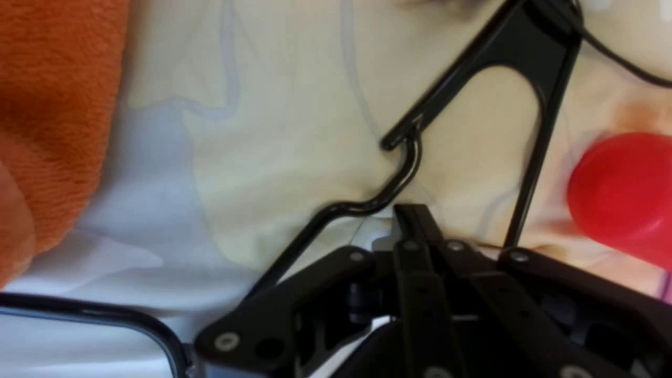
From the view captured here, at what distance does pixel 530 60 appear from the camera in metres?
0.172

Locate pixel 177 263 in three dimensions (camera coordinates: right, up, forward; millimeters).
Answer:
(-65, -29, 156)

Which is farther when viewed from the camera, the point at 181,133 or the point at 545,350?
the point at 181,133

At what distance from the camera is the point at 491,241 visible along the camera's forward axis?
0.665 feet

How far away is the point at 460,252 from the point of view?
0.124 m

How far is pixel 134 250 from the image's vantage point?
14.9 centimetres

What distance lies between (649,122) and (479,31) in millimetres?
117

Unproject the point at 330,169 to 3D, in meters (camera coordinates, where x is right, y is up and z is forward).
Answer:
(-0.004, 0.009, 0.163)

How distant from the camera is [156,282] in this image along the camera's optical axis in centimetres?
15.6

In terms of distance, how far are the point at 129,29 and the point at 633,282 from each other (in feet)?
1.011

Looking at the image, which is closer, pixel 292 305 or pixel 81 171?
pixel 292 305

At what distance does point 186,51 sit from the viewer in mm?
134

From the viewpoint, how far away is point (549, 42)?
6.77 inches

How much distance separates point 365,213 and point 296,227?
0.031m

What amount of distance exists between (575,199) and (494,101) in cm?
7.7

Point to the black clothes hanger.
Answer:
(520,45)

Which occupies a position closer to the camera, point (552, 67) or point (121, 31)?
point (121, 31)

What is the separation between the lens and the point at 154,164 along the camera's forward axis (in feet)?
0.466
